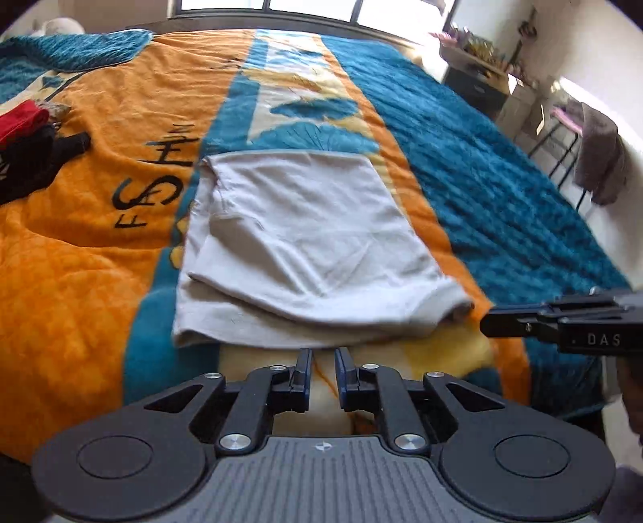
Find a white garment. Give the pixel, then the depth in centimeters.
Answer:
(297, 241), 26.8 centimeters

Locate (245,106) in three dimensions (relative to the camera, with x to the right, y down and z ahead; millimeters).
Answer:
(-140, -310, 446)

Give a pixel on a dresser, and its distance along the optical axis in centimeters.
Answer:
(478, 84), 153.9 centimeters

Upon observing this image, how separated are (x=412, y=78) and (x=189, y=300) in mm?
1122

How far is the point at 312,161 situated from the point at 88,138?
0.362 m

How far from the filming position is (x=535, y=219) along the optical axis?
1.371 feet

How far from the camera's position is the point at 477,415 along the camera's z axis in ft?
0.211

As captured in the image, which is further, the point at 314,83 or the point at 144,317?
the point at 314,83

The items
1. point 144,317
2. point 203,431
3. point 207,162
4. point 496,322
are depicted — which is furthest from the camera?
point 207,162

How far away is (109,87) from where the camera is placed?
1.621ft

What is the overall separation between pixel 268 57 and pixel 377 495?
3.326ft

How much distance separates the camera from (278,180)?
316 mm

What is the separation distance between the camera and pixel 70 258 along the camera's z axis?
18.8cm

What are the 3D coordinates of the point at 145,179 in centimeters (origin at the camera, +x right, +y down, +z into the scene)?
(-21.1, -12.1, 29.0)

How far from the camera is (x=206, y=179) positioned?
0.991 ft

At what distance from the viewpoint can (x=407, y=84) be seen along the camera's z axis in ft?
2.640

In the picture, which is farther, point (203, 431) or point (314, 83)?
point (314, 83)

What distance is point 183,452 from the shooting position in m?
0.052

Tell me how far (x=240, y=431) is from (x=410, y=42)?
2.494 m
